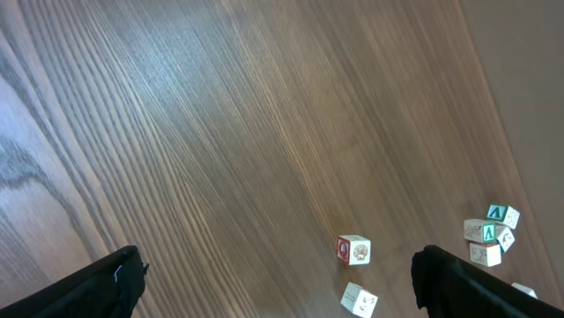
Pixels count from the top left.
[request] Please compute the straight-line distance between the point at (472, 249) and the point at (453, 125). (in m)
[reply] Approx. 0.202m
[request] Which one's nearer, the point at (359, 240) or the point at (48, 26)?
[reply] The point at (48, 26)
[request] How much distance separates the camera from the point at (210, 300) (m)?
[reply] Approx. 0.319m
[request] Length of the straight line joining the point at (359, 240) and the point at (48, 26) (m)?
[reply] Approx. 0.401m
[request] how much farther is the point at (472, 249) compared to the point at (306, 197)
(in m)
[reply] Approx. 0.095m
[request] Could you estimate how far the point at (52, 206) is from the camera (m)?
[reply] Approx. 0.271m
[request] depth of the point at (453, 125)
(in m)
[reply] Approx. 0.455m
